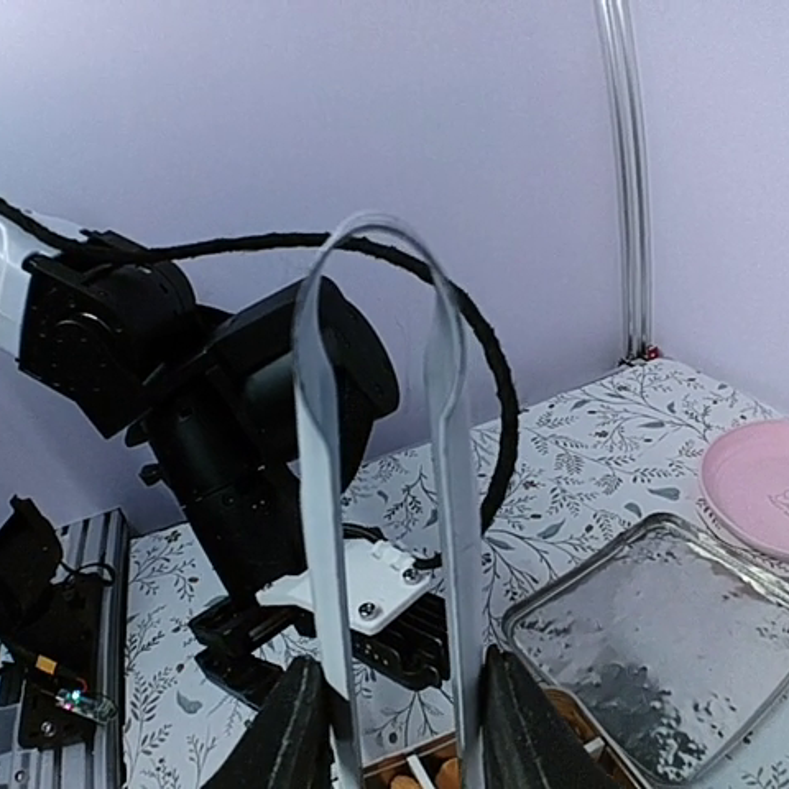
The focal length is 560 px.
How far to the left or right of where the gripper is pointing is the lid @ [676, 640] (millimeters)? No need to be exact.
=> 192 millimetres to the right, roughly.
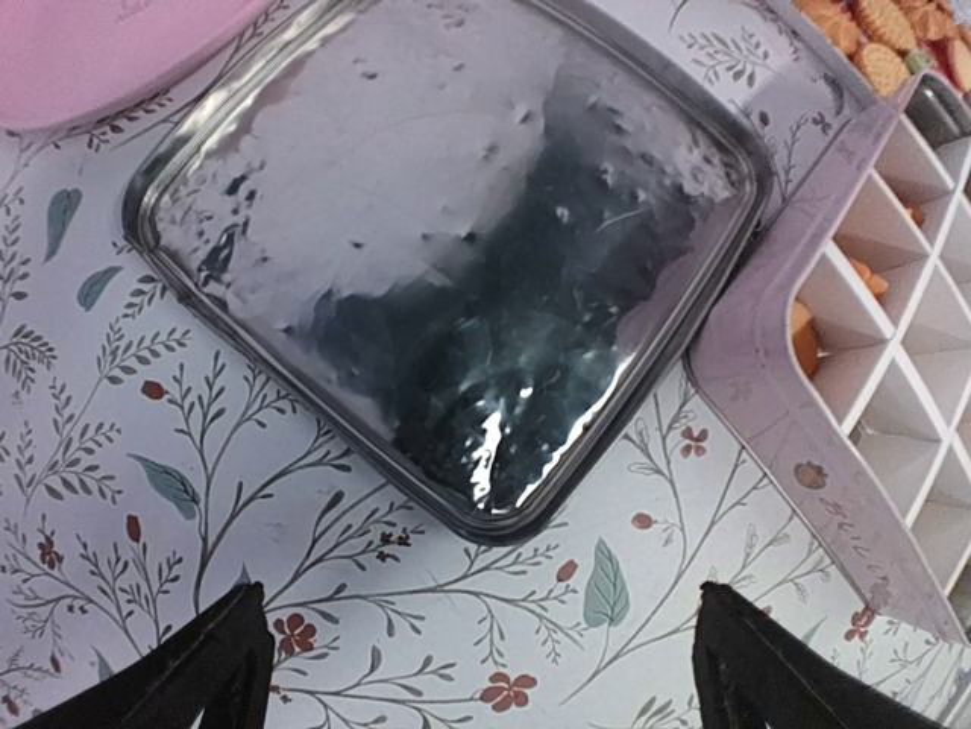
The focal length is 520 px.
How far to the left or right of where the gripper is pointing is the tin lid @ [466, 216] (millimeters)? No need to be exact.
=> 6 millimetres to the left, roughly.
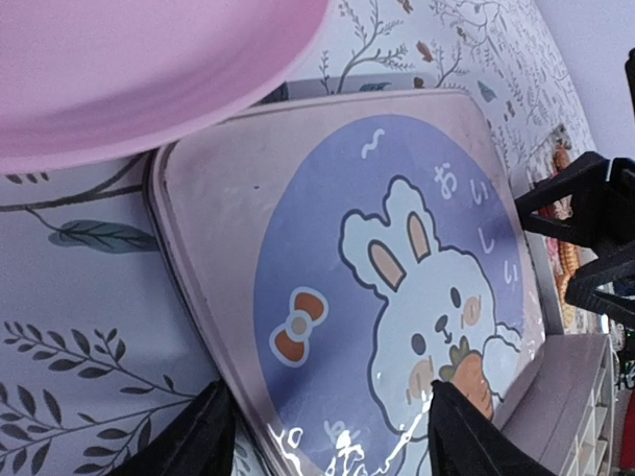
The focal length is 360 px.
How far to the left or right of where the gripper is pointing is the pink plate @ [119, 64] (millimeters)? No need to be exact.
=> 66 millimetres to the left, roughly.
